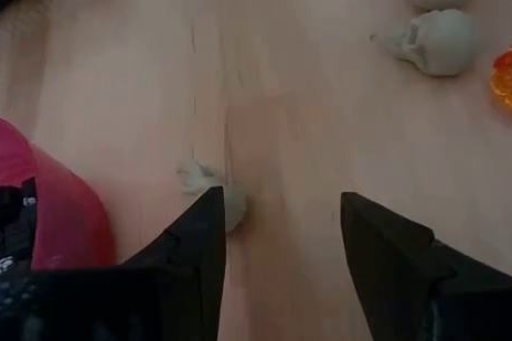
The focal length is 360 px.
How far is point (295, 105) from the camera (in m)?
0.147
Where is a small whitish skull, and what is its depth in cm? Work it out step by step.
Location: (435, 42)
Opposite edges: (418, 16), (443, 75)
Size in the image = sqrt((443 - 418)^2 + (75 - 16)^2) = 64 px
True size: about 2.3 cm
Depth = focal length * true size / size in the image = 360 * 2.3 / 64 = 12.9 cm
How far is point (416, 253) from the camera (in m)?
0.066
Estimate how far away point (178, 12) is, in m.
0.193
